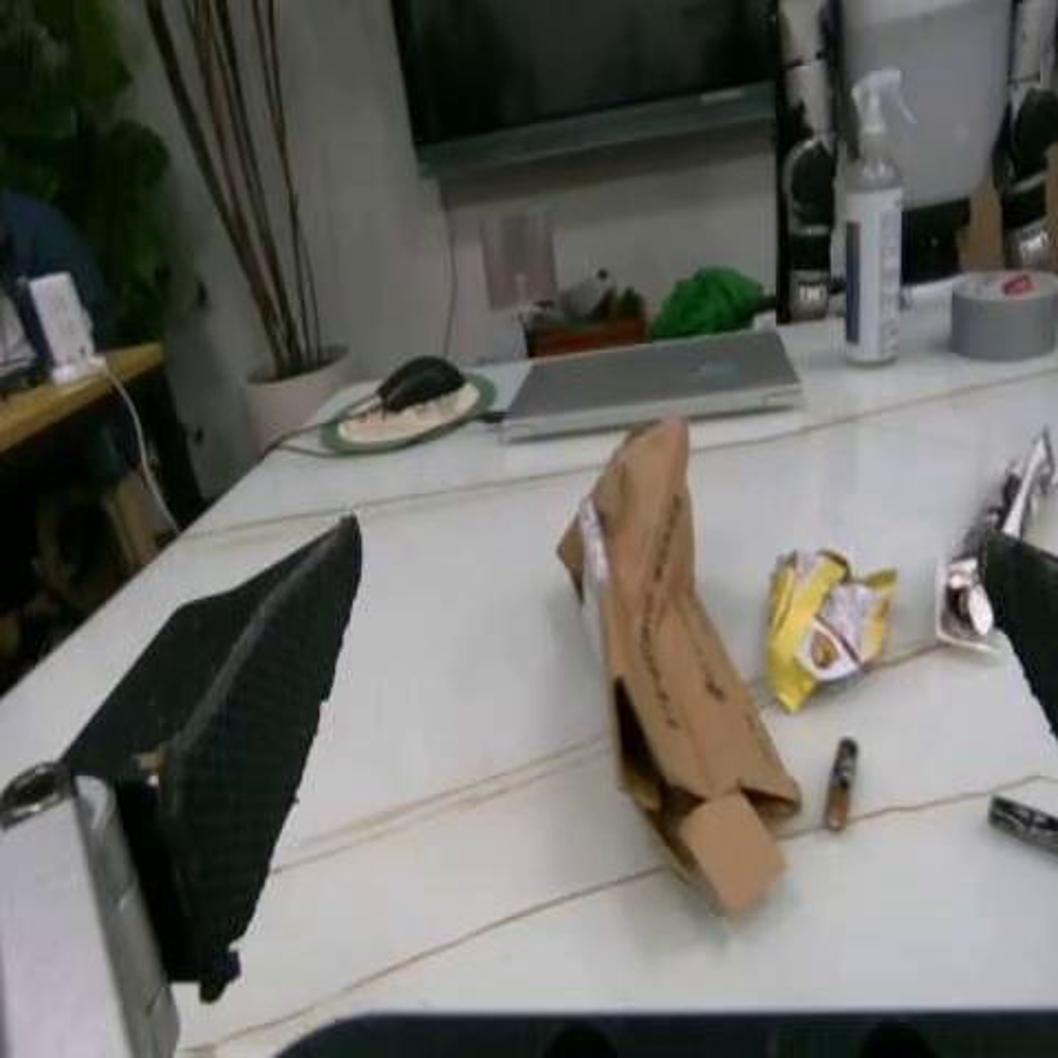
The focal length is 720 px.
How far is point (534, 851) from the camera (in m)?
0.34
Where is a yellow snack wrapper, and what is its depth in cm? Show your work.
Pixel: (827, 618)
Edges: (810, 694), (839, 554)
Size in the image = sqrt((839 - 810)**2 + (694 - 554)**2) = 143 px
Physical size ~ 8.5 cm
Depth = focal length * physical size / size in the image = 720 * 8.5 / 143 = 42.8 cm
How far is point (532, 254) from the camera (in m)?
1.99
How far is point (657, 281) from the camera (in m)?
2.54
